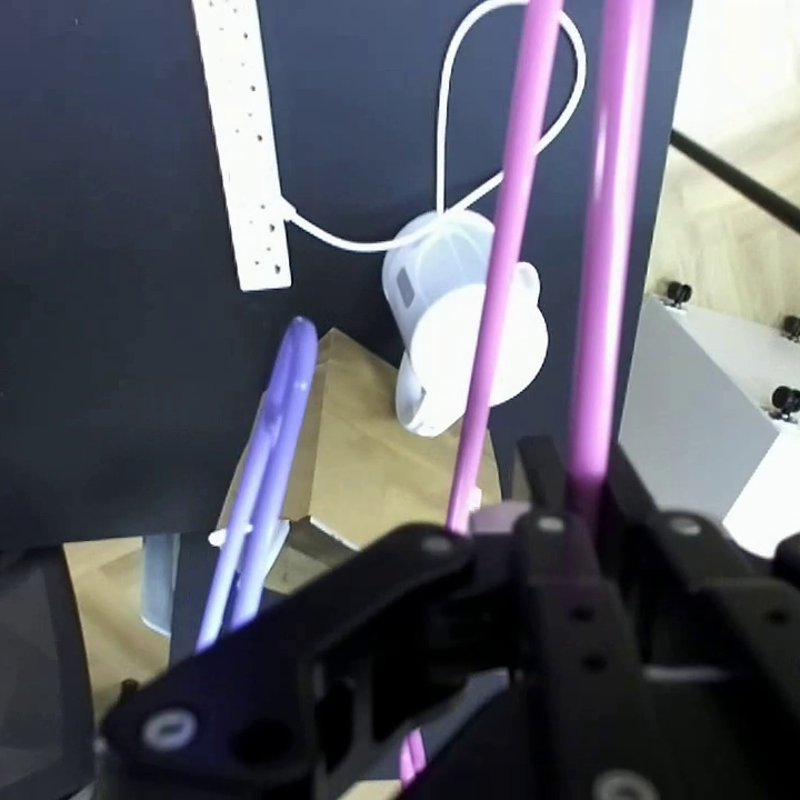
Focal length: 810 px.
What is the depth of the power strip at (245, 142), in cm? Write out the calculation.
Physical size ~ 5.3 cm
Edges: (217, 147), (274, 138)
Size in the image = sqrt((274 - 217)**2 + (147 - 138)**2) = 58 px
Depth = focal length * physical size / size in the image = 810 * 5.3 / 58 = 74.0 cm
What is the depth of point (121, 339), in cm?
84.9
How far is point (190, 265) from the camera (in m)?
0.819
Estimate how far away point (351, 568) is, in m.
0.114
